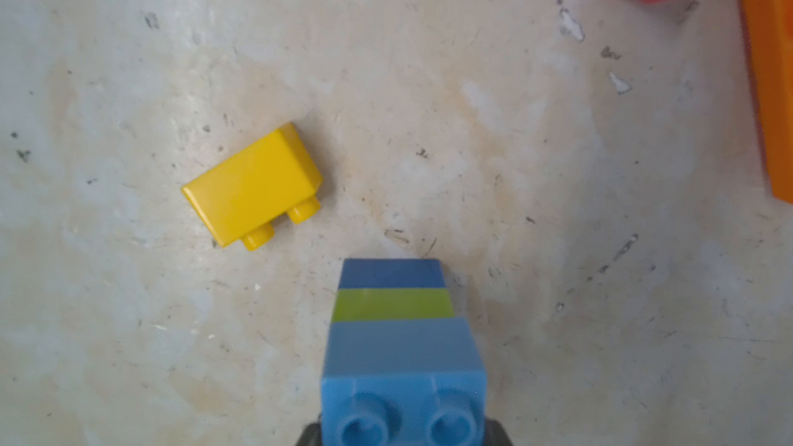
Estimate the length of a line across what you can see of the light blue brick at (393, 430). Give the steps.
Actual size ≈ 3.1 cm
Edges: (321, 430), (482, 430)
Apparent size = 482 − 321 = 161 px
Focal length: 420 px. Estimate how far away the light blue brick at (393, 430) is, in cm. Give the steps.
Distance = focal length × actual size / apparent size = 420 × 3.1 / 161 = 8.1 cm
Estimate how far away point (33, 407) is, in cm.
14.5
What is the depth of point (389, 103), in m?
0.122
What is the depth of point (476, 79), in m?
0.121
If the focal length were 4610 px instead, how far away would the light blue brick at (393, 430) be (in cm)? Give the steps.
Distance = focal length × actual size / apparent size = 4610 × 3.1 / 161 = 88.8 cm
